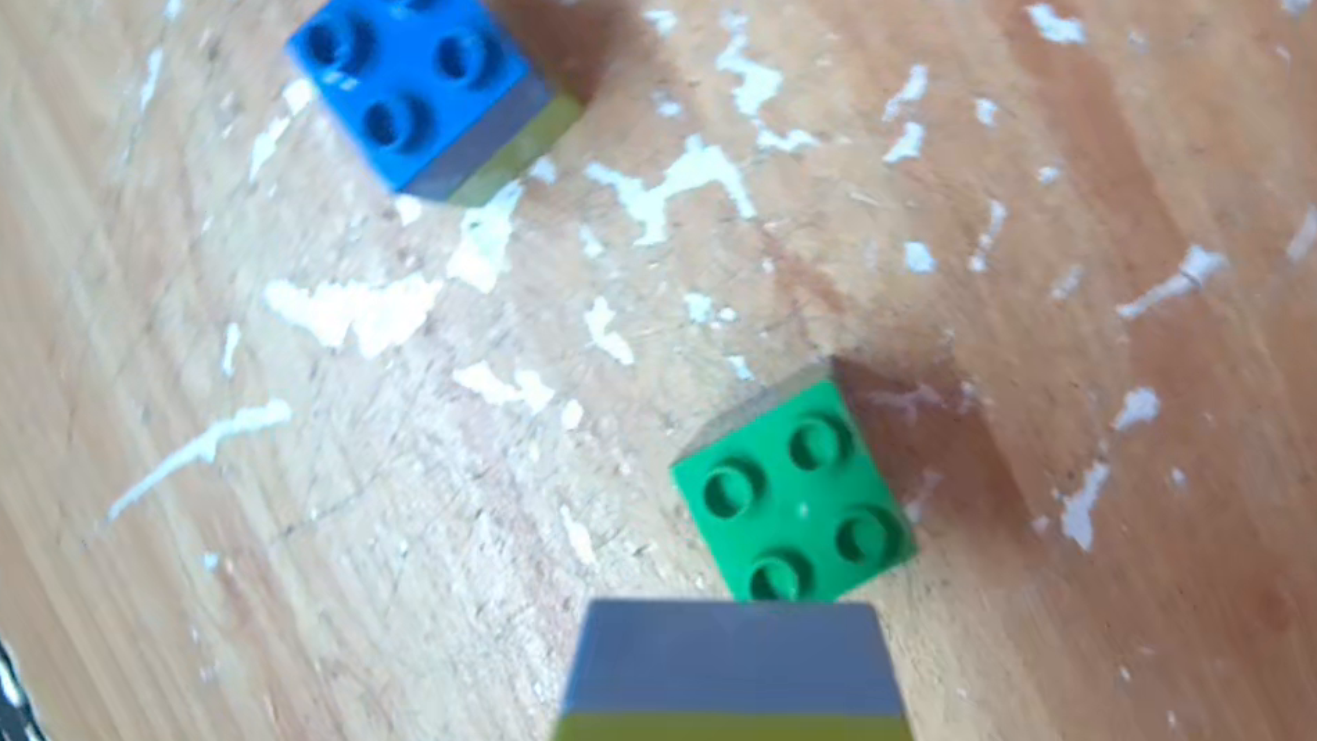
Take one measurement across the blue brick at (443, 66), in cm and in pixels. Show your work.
Actual size ≈ 3.1 cm
Opposite edges: (352, 141), (498, 21)
Size in pixels = √((498 - 352)² + (141 - 21)²) = 189 px
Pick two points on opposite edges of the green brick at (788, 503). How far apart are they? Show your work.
Actual size ≈ 3.1 cm
Opposite edges: (707, 546), (873, 460)
Size in pixels = √((873 - 707)² + (546 - 460)²) = 187 px
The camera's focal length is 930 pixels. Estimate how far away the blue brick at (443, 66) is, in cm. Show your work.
Distance = focal length · actual size / size in pixels = 930 · 3.1 / 189 = 15.3 cm
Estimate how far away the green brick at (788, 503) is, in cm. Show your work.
Distance = focal length · actual size / size in pixels = 930 · 3.1 / 187 = 15.4 cm
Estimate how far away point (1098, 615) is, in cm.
19.0
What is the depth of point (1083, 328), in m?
0.187
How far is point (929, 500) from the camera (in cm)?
19.3
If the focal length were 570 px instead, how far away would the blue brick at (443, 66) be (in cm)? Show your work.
Distance = focal length · actual size / size in pixels = 570 · 3.1 / 189 = 9.3 cm
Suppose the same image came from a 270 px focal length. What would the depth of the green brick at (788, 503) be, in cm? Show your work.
Distance = focal length · actual size / size in pixels = 270 · 3.1 / 187 = 4.5 cm
